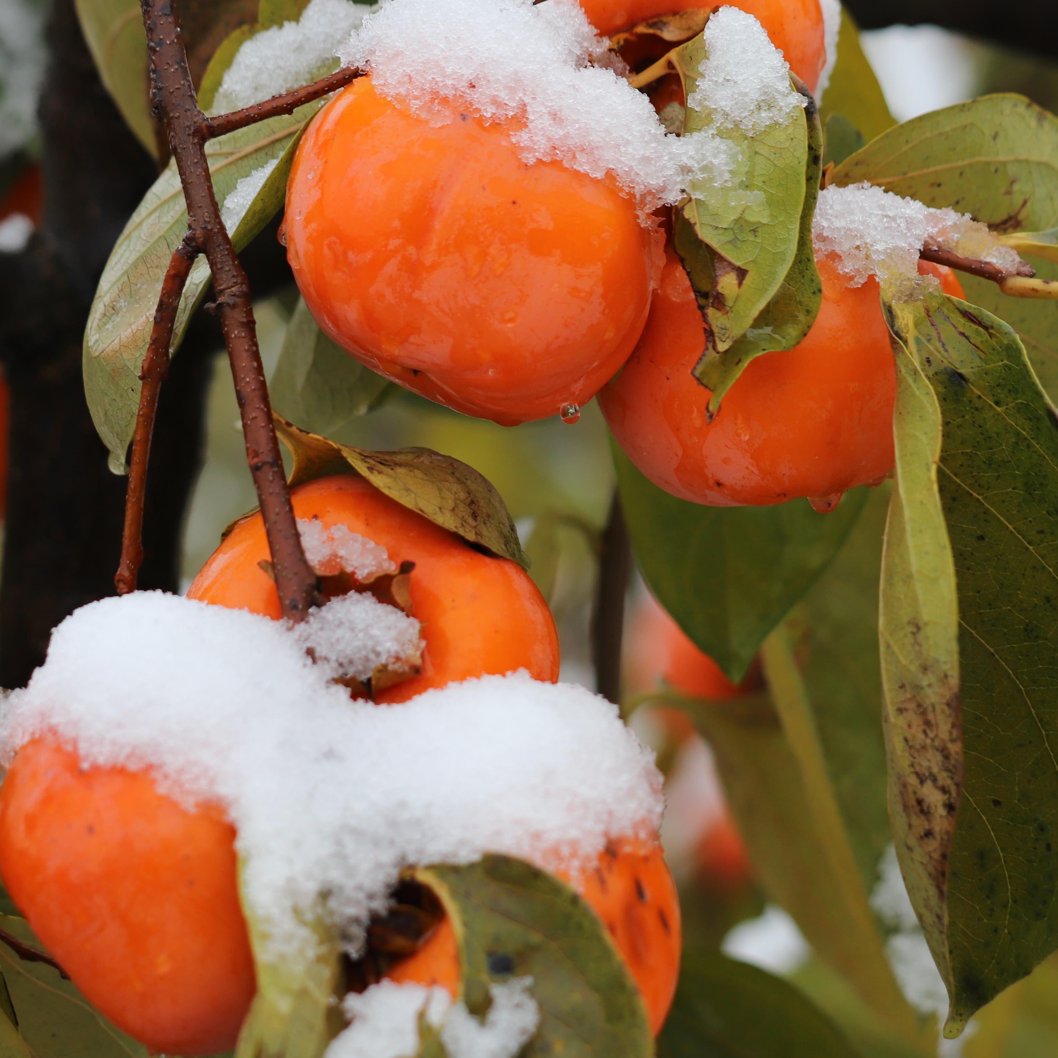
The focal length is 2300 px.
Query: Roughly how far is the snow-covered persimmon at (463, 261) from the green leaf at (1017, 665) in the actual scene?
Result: 12.7 centimeters
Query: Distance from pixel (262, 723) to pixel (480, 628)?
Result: 4.6 centimeters
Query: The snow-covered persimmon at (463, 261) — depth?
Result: 39.5 centimeters
